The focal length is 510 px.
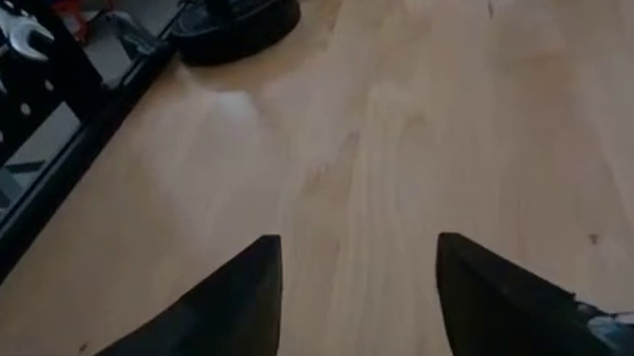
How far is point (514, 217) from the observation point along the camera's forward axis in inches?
9.67

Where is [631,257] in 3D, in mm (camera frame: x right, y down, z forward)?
(131, 33, 214)

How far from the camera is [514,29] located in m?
0.38

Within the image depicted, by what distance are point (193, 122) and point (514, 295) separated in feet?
1.18

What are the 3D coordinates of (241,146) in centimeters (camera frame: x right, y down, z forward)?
(-5.4, -2.2, 36.0)

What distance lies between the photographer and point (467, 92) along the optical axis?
332mm

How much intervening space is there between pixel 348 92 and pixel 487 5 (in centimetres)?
14.6

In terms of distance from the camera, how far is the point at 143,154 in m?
0.39

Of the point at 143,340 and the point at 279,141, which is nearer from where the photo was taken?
the point at 143,340

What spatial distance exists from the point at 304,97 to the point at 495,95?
0.14 metres

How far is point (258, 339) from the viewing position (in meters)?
0.08

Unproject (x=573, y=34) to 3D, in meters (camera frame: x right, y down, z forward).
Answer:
(0.176, -0.099, 0.351)

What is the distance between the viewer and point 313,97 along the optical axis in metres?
0.38

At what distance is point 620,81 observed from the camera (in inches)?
11.77

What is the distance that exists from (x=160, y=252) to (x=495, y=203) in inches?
7.42

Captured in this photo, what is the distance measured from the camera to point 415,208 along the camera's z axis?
0.884 feet

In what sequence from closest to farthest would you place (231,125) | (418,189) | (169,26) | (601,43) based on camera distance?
(418,189), (601,43), (231,125), (169,26)

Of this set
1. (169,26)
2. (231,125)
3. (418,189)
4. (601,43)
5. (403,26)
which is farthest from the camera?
(169,26)

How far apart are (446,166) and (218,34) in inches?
10.61

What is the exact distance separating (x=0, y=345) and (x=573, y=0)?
442 millimetres

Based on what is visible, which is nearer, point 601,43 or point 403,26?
point 601,43

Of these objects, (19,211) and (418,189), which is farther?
(19,211)

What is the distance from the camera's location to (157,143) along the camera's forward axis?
0.40m
